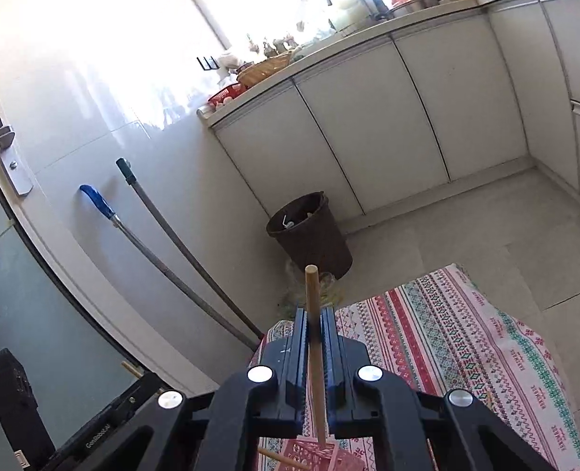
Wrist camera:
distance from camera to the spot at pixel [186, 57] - 115.2 centimeters.
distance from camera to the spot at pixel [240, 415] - 6.4 centimeters.
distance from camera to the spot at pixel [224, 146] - 119.3 centimeters.
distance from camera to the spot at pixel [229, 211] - 109.9 centimeters.
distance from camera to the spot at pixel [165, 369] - 50.1 centimeters.
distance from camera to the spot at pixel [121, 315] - 46.8 centimeters.
